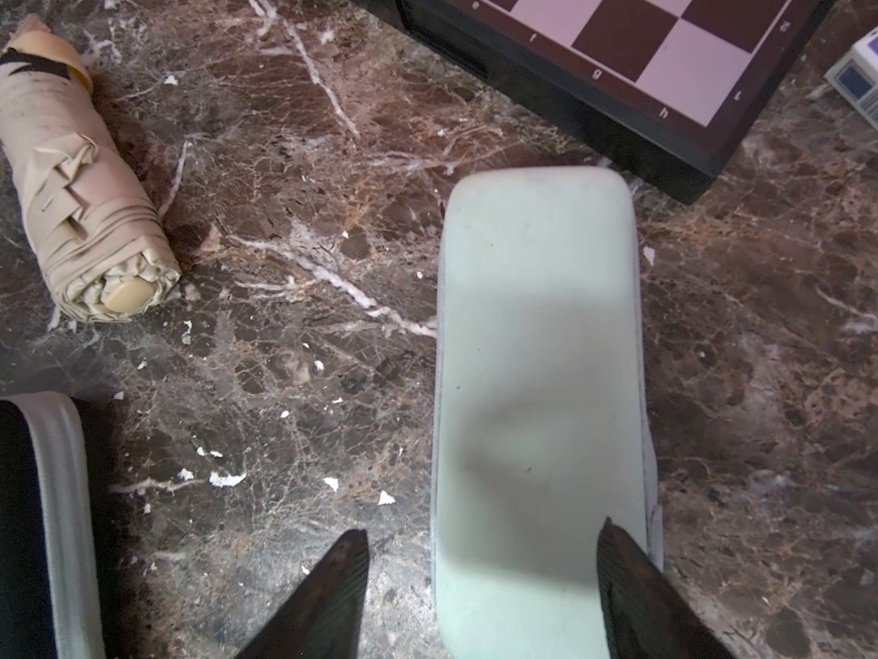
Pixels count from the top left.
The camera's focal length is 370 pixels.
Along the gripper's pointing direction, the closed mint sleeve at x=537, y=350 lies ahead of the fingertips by 5.4 cm.
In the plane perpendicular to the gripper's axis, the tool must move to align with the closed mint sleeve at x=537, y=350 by 2.0 cm to the right and 2.4 cm up.
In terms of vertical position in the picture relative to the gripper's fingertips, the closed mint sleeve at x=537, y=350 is further up.
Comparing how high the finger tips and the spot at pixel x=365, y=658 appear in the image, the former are higher.
